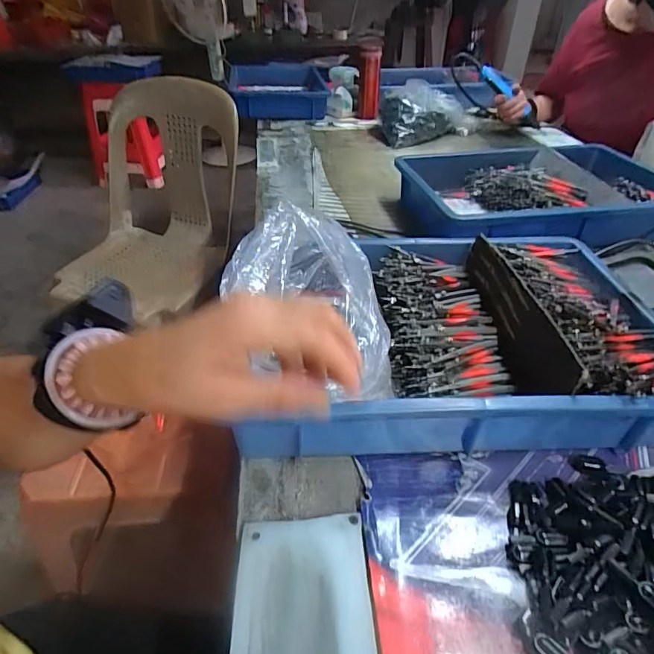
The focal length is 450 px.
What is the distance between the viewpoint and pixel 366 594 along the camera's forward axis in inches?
12.25

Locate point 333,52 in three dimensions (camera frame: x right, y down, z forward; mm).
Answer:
(36, -1564, 2548)

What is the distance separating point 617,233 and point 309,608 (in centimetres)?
64.5

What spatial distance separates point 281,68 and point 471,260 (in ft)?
4.803

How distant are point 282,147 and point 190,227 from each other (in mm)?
361

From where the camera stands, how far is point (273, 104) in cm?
133.6

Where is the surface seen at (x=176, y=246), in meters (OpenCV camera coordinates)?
(-0.435, -0.231, 1.291)

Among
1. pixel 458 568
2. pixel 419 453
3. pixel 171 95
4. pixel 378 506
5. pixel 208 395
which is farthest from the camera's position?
pixel 171 95

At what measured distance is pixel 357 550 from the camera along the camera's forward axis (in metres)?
0.334

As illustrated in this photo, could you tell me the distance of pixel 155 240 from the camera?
1293 mm

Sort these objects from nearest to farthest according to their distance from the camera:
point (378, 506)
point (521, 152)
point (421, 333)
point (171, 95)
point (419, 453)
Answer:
point (378, 506), point (419, 453), point (421, 333), point (521, 152), point (171, 95)

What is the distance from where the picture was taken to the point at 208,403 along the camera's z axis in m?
0.236

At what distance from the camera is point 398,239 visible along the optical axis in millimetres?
568

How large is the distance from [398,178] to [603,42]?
0.607m

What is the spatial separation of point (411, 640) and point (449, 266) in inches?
15.61

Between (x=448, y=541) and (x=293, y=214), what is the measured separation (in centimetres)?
32.9

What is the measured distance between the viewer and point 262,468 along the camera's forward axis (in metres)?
0.398

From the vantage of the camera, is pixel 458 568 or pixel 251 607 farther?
pixel 458 568

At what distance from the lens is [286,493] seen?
0.377 metres

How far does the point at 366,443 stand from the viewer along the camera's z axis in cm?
40.6

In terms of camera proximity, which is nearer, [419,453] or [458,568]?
[458,568]

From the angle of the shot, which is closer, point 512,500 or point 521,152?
point 512,500

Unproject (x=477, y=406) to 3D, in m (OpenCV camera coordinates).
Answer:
(0.120, 0.063, 0.356)
